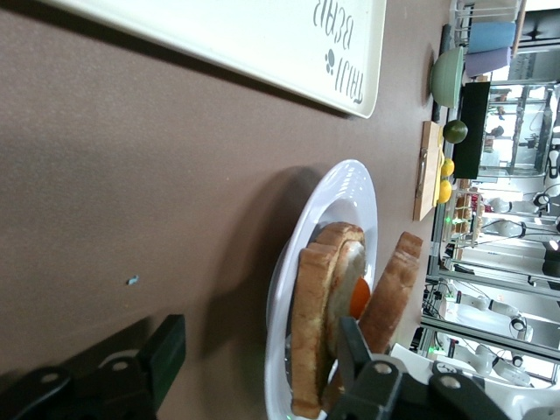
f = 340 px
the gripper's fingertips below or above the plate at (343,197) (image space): below
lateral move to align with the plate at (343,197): right 0.06 metres
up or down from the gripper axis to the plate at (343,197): up
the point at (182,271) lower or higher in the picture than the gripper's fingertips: higher
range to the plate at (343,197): 0.27 metres
